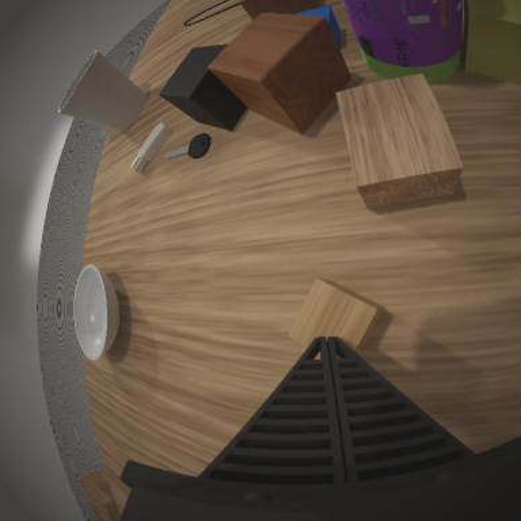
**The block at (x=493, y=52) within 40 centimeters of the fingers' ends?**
Yes.

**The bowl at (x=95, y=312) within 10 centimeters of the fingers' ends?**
No.

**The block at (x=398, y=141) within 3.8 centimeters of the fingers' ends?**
No.

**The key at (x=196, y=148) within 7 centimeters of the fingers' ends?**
No.

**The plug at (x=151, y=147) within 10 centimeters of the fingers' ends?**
No.

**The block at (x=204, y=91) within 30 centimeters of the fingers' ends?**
Yes.

